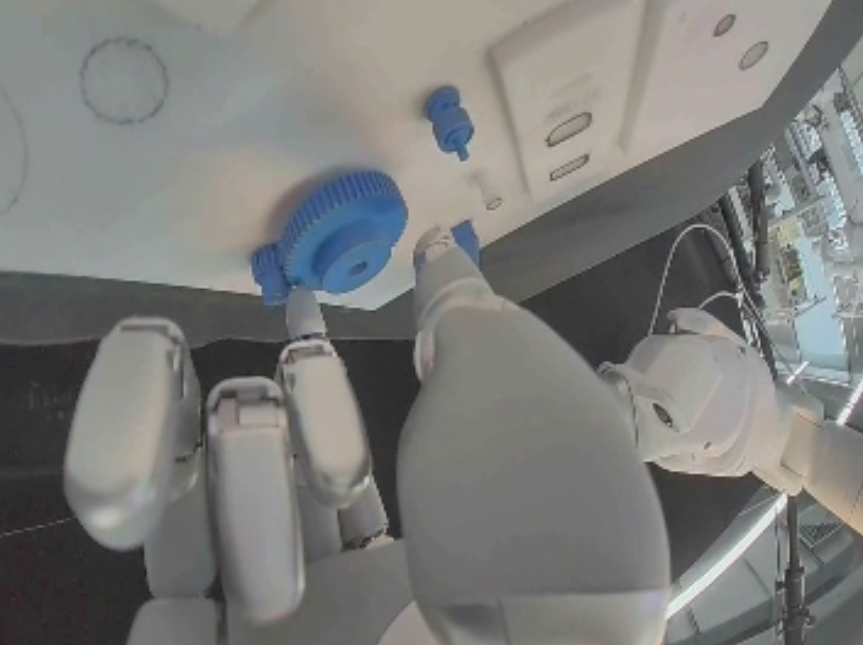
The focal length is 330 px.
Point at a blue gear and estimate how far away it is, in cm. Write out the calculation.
Position in the image: (345, 230)
Endpoints: (282, 264), (405, 203)
Span in the image = sqrt((405 - 282)^2 + (264 - 203)^2) = 137 px
Physical span: about 5.8 cm
Depth = focal length * physical span / span in the image = 330 * 5.8 / 137 = 14.0 cm
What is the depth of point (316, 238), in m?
0.132
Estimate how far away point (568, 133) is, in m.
0.133
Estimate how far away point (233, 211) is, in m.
0.121
